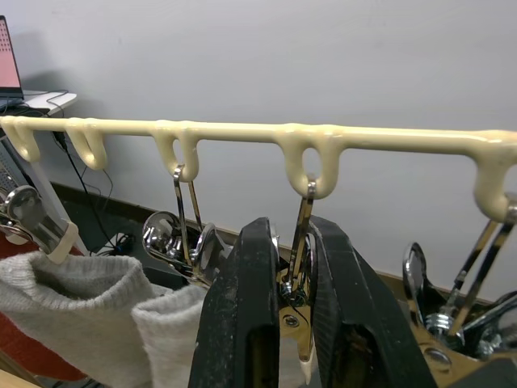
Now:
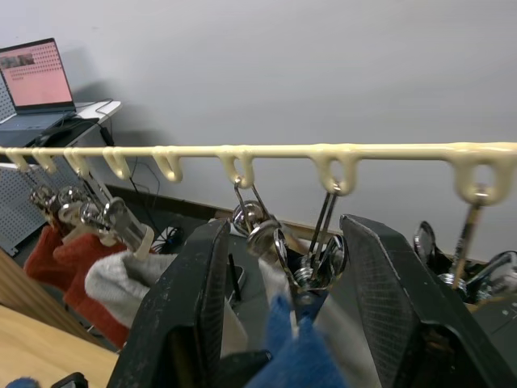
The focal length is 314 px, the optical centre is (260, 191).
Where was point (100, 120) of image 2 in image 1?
[51, 111]
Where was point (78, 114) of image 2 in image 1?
[26, 102]
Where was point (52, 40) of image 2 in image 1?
[3, 18]
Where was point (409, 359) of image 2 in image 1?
on the gripper
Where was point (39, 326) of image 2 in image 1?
out of view
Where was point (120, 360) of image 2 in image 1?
on the gripper
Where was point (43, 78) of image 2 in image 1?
out of view
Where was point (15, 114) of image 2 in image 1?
out of view
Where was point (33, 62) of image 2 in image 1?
out of view
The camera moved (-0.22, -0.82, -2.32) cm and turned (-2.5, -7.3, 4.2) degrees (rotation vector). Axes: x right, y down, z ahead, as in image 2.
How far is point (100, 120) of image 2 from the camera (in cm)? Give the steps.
Match in image 1: (51, 111)
Lens distortion: small
Corrected for the turn = (51, 111) rotated by (2.5, 7.3, -4.2) degrees = (97, 116)
Shift in y = 116 - 120 = -4 px, too small to triangulate
Depth by eye ≈ 99.7 cm
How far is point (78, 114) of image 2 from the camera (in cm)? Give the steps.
Match in image 1: (26, 102)
Lens distortion: small
Corrected for the turn = (26, 102) rotated by (2.5, 7.3, -4.2) degrees = (75, 110)
Shift in y = 110 - 114 = -4 px, too small to triangulate
Depth by eye ≈ 107.3 cm
